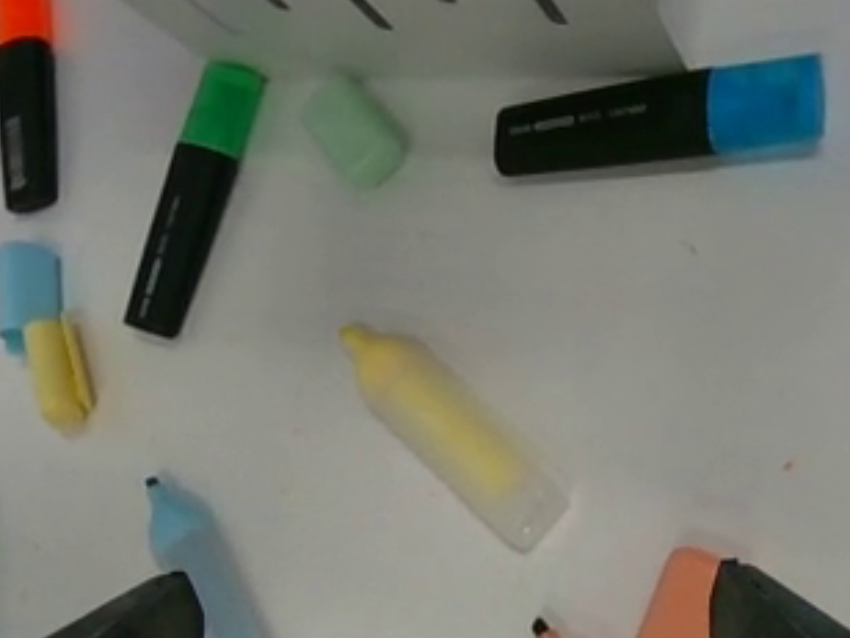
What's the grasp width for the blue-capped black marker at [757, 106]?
I'd estimate 2.5 centimeters.
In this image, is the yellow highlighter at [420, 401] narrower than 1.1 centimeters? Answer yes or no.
no
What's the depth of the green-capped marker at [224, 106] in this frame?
I'd estimate 40.8 centimeters.
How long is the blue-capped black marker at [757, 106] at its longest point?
It's 10.5 centimeters long.
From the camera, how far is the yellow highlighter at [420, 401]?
35.5 centimeters or so.
